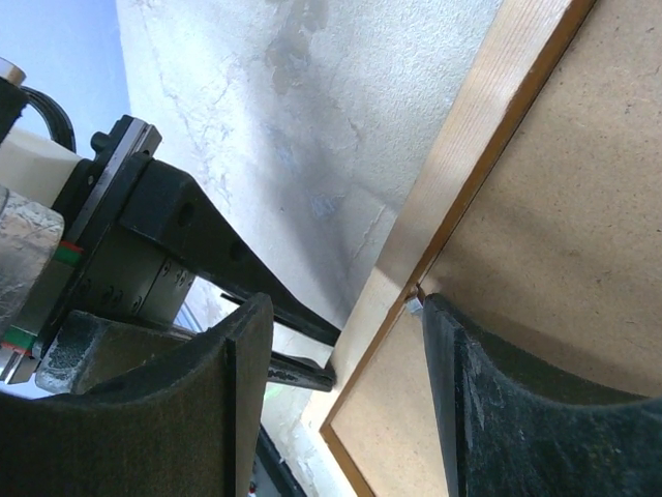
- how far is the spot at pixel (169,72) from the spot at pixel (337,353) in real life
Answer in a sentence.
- My estimate is 0.251 m.
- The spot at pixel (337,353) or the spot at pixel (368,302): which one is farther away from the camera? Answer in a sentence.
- It's the spot at pixel (337,353).
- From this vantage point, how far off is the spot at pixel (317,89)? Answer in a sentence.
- It's about 0.190 m away.
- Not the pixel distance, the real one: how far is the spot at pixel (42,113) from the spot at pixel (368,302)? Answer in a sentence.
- It's about 0.120 m.
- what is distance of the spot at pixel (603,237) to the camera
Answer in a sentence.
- It's about 0.102 m away.
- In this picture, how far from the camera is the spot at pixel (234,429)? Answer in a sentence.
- It's 0.099 m away.
